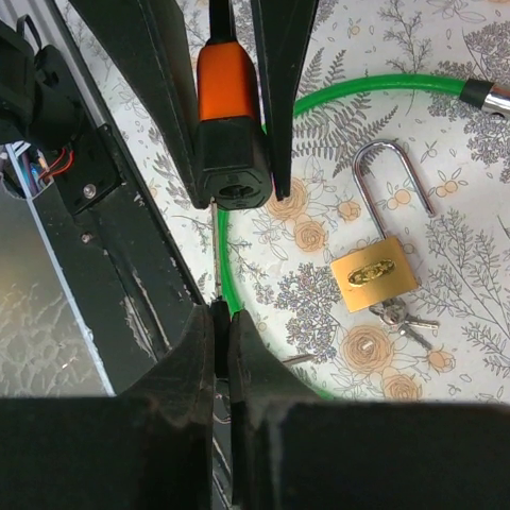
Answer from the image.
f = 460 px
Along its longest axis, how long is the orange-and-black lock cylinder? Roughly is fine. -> About 52 mm.
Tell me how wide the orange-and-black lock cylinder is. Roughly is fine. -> About 18 mm.
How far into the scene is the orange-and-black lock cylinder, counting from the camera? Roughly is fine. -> About 132 mm.
